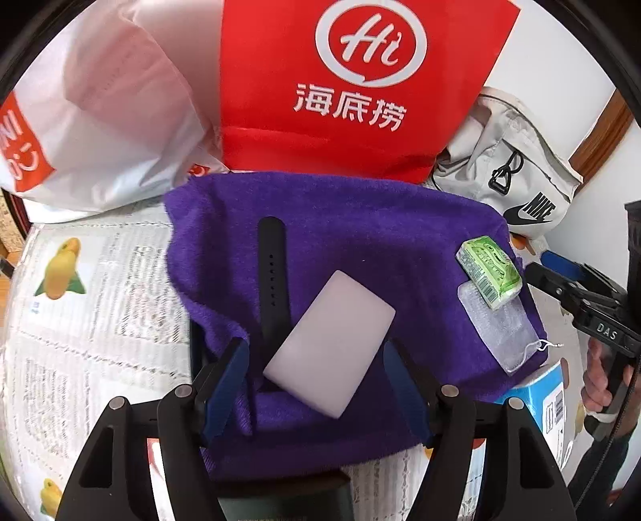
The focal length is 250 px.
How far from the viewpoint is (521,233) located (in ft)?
0.984

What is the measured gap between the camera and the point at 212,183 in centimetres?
16.9

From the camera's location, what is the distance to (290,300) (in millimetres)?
177

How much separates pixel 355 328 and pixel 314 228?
10.2 cm

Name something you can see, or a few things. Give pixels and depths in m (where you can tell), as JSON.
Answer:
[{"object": "black watch strap", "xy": [272, 273], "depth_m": 0.184}, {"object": "purple towel", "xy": [360, 241], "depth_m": 0.216}, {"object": "red Hi paper bag", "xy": [352, 80], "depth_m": 0.147}, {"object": "fruit-print tablecloth", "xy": [80, 321]}, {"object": "blue box", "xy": [553, 405]}, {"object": "white plastic bag", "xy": [92, 120]}]

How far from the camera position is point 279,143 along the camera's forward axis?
0.671 feet

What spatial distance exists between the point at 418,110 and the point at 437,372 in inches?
8.97

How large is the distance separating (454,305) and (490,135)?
0.680ft

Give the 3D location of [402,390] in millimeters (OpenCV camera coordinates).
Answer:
(34, 45, 87)

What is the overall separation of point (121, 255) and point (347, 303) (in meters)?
0.190

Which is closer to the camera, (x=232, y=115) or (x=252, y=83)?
(x=252, y=83)

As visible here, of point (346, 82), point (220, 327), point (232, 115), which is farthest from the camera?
point (232, 115)

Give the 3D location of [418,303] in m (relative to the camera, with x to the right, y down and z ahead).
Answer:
(0.089, 0.022, 0.201)

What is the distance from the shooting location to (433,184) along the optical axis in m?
0.300

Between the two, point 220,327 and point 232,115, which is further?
point 232,115

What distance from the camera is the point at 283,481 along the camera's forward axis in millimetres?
90

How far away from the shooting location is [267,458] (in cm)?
10.4

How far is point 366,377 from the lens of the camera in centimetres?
16.3
